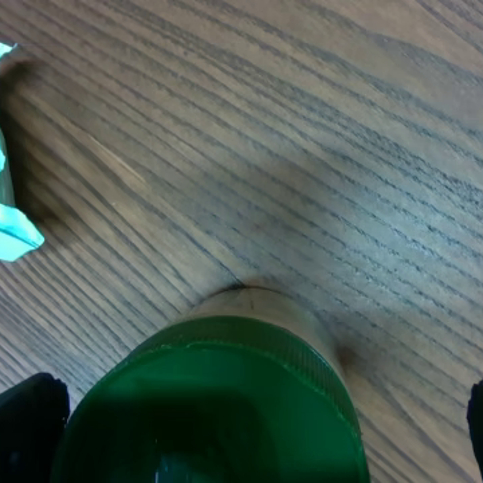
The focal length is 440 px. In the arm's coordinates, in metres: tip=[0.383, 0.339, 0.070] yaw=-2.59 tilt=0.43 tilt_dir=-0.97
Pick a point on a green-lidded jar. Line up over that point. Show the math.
Green-lidded jar: at (219, 408)
Spot straight below the gripper: (275, 399)
Offset right in the picture ≈ -0.010 m
Offset up in the picture ≈ 0.003 m
Picture right, in the arm's axes = (cos(yaw), sin(yaw)) = (cos(-2.59), sin(-2.59)) = (-0.852, -0.524)
Picture up, in the arm's axes = (-sin(yaw), cos(yaw)) = (0.524, -0.852)
Move = offset right · picture right + offset up · picture up = -0.010 · (-0.852, -0.524) + 0.003 · (0.524, -0.852) = (0.010, 0.003) m
New position = tip + move = (0.383, 0.339) + (0.010, 0.003) = (0.393, 0.342) m
Distance to move = √(0.010² + 0.003²) = 0.010 m
Lined up already (within 0.02 m)? 0.010 < 0.02, so yes
